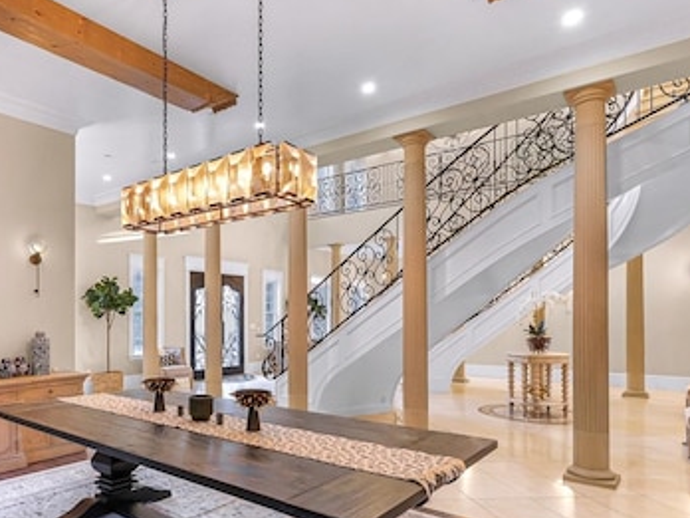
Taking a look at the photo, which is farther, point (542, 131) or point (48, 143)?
point (542, 131)

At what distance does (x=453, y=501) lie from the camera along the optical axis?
3878mm

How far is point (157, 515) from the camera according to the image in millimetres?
2871

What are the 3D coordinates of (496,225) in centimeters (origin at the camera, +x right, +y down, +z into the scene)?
(153, -33, 602)

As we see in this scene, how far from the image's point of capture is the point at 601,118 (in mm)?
4485

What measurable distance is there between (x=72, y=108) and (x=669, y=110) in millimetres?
5982

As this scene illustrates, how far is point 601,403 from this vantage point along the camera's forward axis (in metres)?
4.35

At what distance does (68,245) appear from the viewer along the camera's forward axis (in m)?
4.88

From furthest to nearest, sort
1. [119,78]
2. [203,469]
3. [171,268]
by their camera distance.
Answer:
[171,268]
[119,78]
[203,469]

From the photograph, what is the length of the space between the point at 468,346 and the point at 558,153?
2817mm

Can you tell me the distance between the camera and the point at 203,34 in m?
3.68

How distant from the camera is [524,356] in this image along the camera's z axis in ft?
23.1

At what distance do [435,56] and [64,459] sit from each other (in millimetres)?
4573

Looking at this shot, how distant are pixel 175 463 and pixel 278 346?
6312 millimetres

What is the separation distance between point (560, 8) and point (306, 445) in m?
3.16

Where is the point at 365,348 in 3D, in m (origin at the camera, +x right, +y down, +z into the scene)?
(0.20, 1.08, 6.34)

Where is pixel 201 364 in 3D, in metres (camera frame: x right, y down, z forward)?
(-2.95, 2.15, 10.18)

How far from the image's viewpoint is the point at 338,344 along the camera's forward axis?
6.45 m

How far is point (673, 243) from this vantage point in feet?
32.7

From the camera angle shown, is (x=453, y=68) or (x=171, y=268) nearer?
(x=453, y=68)

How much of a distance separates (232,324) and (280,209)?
8.28 metres

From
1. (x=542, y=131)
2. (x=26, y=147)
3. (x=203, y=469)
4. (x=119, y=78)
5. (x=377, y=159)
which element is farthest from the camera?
(x=377, y=159)

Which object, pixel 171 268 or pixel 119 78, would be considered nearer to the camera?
pixel 119 78
